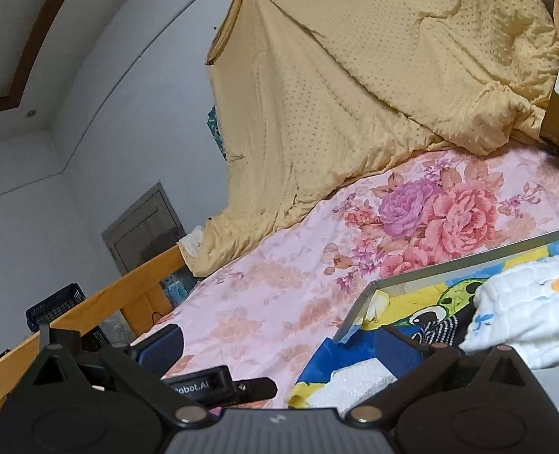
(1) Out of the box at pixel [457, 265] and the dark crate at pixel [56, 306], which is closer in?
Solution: The closer one is the box.
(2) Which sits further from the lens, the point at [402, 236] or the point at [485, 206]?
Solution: That's the point at [402, 236].
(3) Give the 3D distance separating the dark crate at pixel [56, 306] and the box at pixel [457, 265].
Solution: It's about 2224 mm.
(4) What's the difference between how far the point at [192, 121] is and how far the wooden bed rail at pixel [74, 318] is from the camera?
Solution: Close to 891 mm.
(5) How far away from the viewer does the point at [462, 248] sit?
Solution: Somewhere near 400 mm.
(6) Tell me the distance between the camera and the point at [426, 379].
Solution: 64 mm from the camera.
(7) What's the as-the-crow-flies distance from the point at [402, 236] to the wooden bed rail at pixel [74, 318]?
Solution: I'd say 627 mm.
